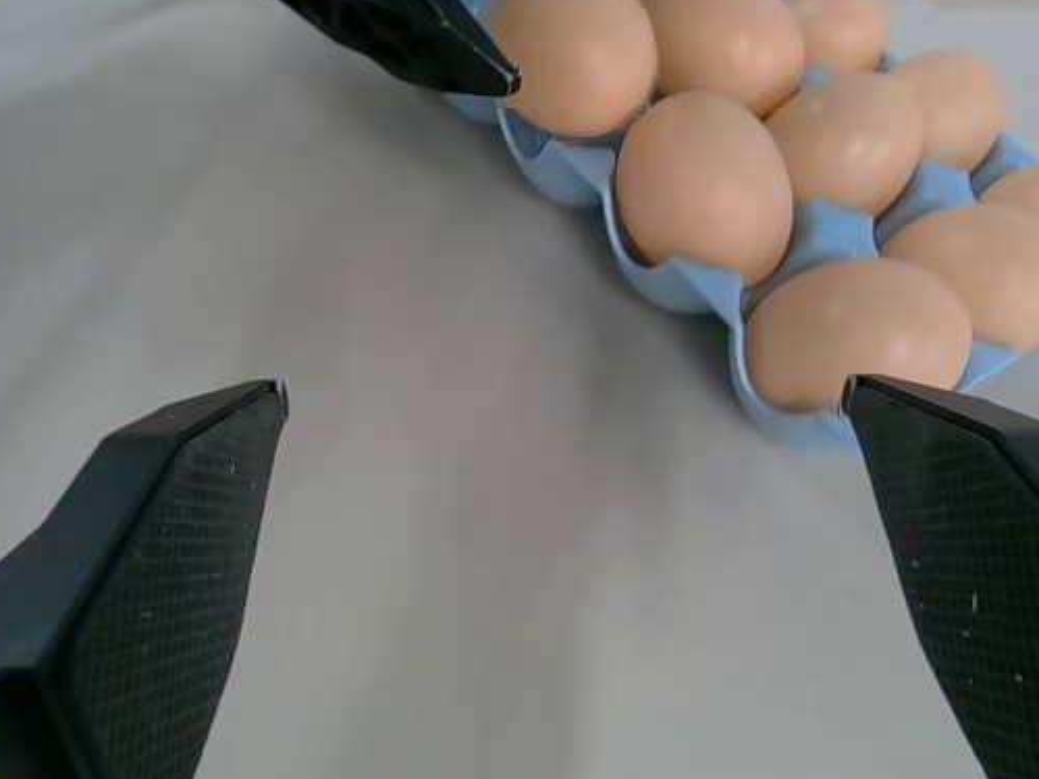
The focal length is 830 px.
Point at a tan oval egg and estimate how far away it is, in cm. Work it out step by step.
Pixel: (699, 173)
Edge pixels: (618, 166), (790, 200)
Size in the image = sqrt((790 - 618)**2 + (200 - 166)**2) = 175 px
Actual size ~ 4.3 cm
Depth = focal length * actual size / size in the image = 830 * 4.3 / 175 = 20.4 cm
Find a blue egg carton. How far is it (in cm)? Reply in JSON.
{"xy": [570, 173], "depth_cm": 21.3}
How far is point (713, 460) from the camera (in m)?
0.190
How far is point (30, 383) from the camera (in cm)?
17.4
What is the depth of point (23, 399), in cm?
17.1
